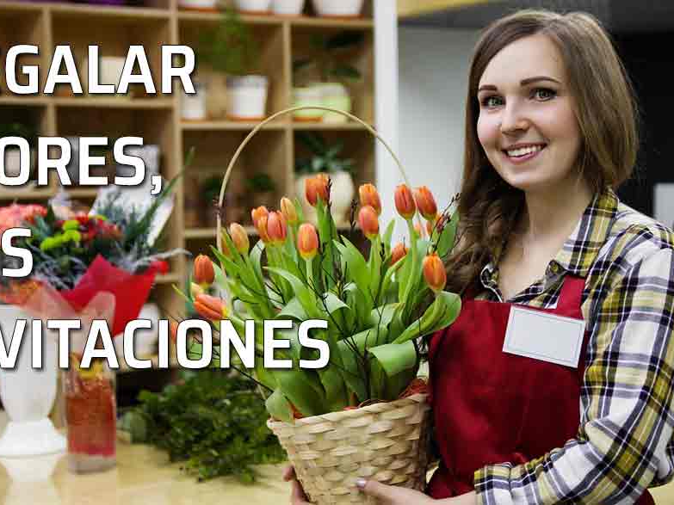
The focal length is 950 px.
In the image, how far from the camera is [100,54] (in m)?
3.48

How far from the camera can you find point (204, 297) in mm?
1083

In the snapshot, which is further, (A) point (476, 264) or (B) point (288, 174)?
(B) point (288, 174)

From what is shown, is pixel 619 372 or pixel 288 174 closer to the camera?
pixel 619 372

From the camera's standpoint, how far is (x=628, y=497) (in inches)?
40.8

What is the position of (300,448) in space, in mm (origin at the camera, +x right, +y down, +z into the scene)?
(-41, 221, 1071)

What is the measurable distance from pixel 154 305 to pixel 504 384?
256cm

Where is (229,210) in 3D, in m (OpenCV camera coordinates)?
(-0.41, -0.16, 3.61)

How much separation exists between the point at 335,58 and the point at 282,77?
0.33 m

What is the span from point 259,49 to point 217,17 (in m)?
0.29

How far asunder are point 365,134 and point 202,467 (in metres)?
2.45

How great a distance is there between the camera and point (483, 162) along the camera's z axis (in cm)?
128

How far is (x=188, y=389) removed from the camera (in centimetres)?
179

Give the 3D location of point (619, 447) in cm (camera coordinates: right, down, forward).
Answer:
(30, 20, 101)

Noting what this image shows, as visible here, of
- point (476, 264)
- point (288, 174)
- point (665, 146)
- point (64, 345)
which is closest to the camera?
point (476, 264)

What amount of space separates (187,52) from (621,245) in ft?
2.21

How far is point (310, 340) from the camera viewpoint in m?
1.06

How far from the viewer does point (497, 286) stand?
120cm

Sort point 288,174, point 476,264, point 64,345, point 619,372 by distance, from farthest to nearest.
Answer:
point 288,174 → point 64,345 → point 476,264 → point 619,372

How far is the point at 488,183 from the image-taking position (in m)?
1.30

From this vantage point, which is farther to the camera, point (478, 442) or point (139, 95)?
point (139, 95)

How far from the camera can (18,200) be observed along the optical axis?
335cm

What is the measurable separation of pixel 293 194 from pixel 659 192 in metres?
1.32
